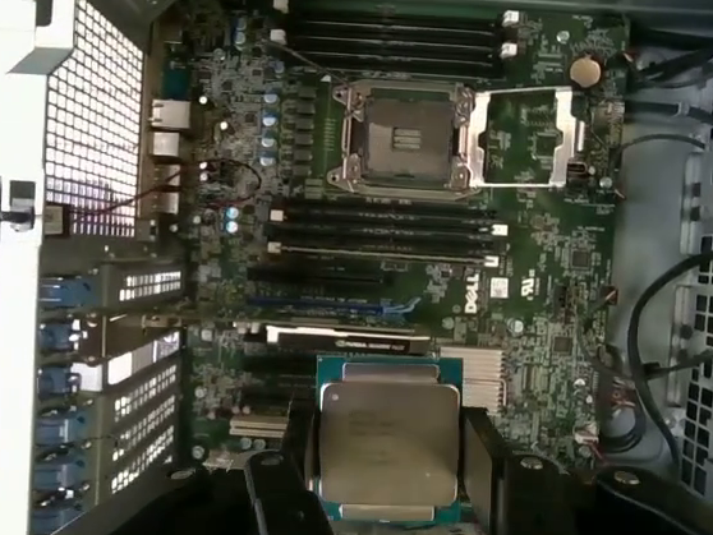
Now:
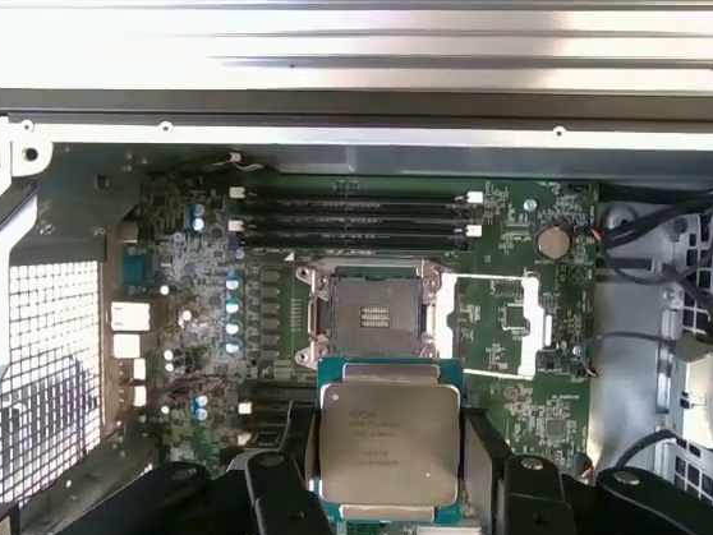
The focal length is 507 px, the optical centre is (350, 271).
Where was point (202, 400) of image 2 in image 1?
[233, 212]
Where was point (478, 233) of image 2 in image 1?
[512, 52]
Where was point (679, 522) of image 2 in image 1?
on the gripper
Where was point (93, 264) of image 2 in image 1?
[139, 53]
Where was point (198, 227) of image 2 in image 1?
[239, 43]
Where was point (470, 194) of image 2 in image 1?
[506, 14]
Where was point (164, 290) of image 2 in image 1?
[202, 99]
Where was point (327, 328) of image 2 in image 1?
[360, 147]
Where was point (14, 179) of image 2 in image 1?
out of view
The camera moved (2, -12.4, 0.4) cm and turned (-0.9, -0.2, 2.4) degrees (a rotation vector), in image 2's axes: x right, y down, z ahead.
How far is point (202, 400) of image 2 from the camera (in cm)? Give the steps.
Match in image 1: (233, 212)
Lens distortion: small
Corrected for the turn = (233, 212) rotated by (0.9, 0.2, -2.4) degrees = (232, 209)
Shift in y = 209 - 400 = -191 px
Pixels from centre = 209 - 271 = -62 px
Depth = (focal length * move down - pixels from centre * move ahead) / shift = (507 * (-12.4) - (-62) * 0.4) / (-191) = (-6286.8 - (-24.8)) / (-191) = -6262 / (-191) = 32.8 cm
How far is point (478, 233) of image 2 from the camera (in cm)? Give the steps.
Match in image 1: (512, 52)
Lens distortion: small
Corrected for the turn = (512, 52) rotated by (0.9, 0.2, -2.4) degrees = (506, 36)
Shift in y = 36 - 233 = -197 px
Pixels from centre = 36 - 271 = -235 px
Depth = (focal length * move down - pixels from centre * move ahead) / shift = (507 * (-12.4) - (-235) * 0.4) / (-197) = (-6286.8 - (-94)) / (-197) = -6192.8 / (-197) = 31.4 cm
